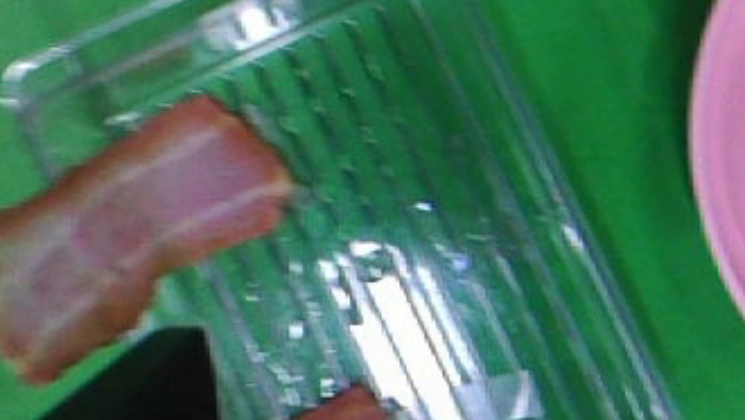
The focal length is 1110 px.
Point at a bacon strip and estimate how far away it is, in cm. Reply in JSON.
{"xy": [62, 269], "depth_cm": 29.7}
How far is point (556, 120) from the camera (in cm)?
37.0
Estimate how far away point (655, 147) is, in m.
0.371
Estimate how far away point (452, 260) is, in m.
0.369
